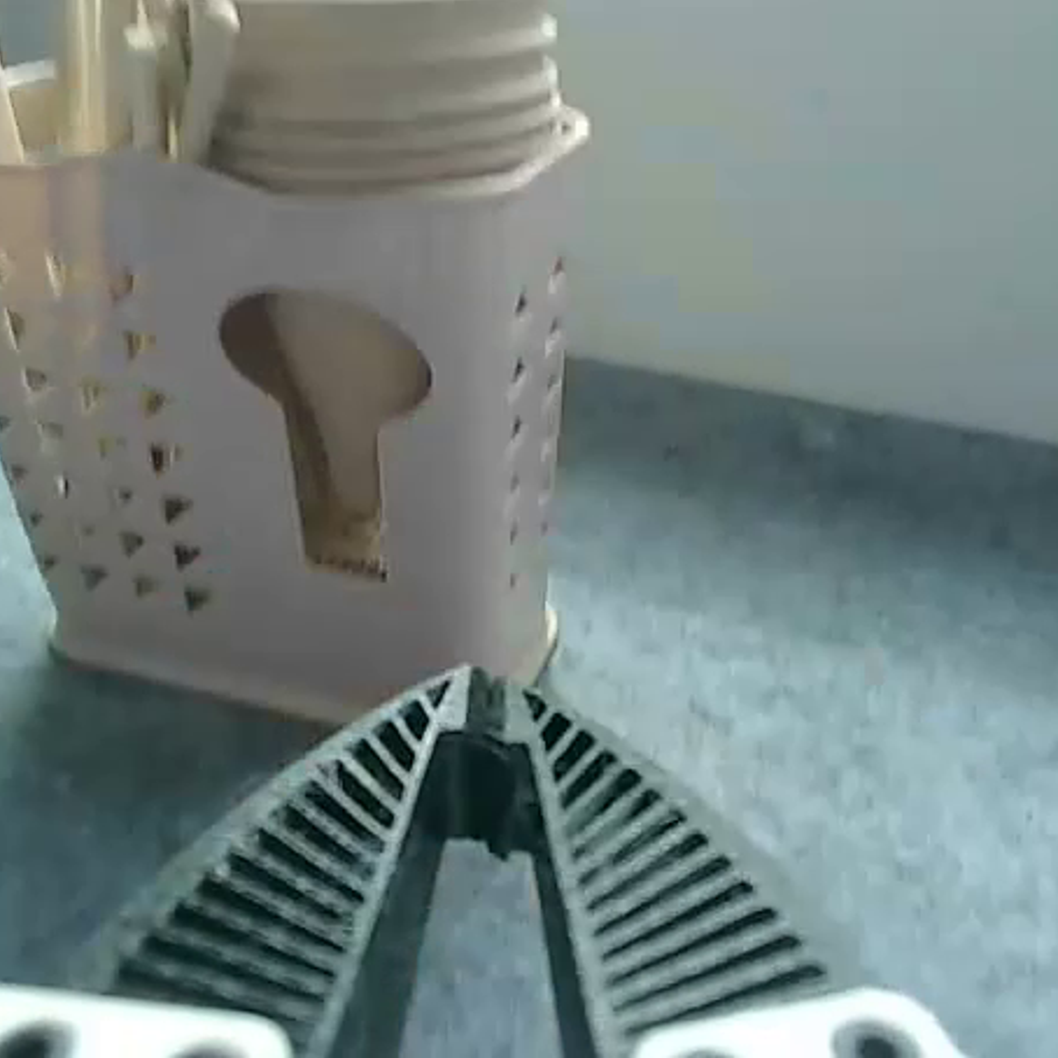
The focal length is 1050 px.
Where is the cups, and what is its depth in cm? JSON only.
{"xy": [385, 71], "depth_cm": 18.7}
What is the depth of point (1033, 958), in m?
0.234
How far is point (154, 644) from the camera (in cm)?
28.4
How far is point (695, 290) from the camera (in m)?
0.461
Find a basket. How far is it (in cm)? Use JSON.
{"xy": [297, 406], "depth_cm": 23.6}
